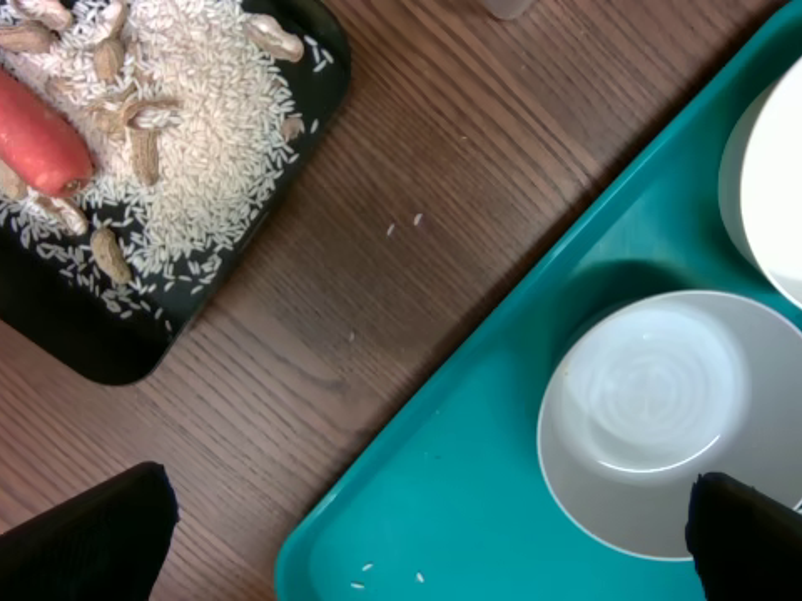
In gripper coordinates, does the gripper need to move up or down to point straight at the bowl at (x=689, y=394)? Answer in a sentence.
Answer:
In the end effector's frame, the vertical direction toward the bowl at (x=689, y=394) is down.
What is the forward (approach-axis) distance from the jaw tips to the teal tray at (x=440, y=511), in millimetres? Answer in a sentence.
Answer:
Moving straight along its axis, the tool tip reaches the level of the teal tray at (x=440, y=511) after 138 millimetres.
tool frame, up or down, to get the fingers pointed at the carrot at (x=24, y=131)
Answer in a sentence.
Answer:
To aim directly at the carrot at (x=24, y=131), the end effector must shift, in its own frame, up.
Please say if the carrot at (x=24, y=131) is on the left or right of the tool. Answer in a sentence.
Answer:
Relative to the end effector, the carrot at (x=24, y=131) falls on the left.
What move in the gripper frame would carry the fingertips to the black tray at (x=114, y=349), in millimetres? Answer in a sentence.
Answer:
In the end effector's own frame, reaching the black tray at (x=114, y=349) takes a move of 154 millimetres to the left, 64 millimetres down and 154 millimetres forward.
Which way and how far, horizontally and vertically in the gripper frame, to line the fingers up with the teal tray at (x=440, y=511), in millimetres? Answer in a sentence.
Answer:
The sideways and vertical offset from the gripper's axis to the teal tray at (x=440, y=511) is 4 millimetres to the right and 154 millimetres down.
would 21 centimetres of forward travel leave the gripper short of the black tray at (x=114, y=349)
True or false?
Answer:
False
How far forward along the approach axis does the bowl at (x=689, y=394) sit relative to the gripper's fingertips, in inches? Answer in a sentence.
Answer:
Only counting the approach direction, the bowl at (x=689, y=394) is forward of the fingertip plane by 5.7 inches.
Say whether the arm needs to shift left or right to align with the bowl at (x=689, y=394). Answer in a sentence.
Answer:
In the photo, the bowl at (x=689, y=394) is found to the right of the gripper.
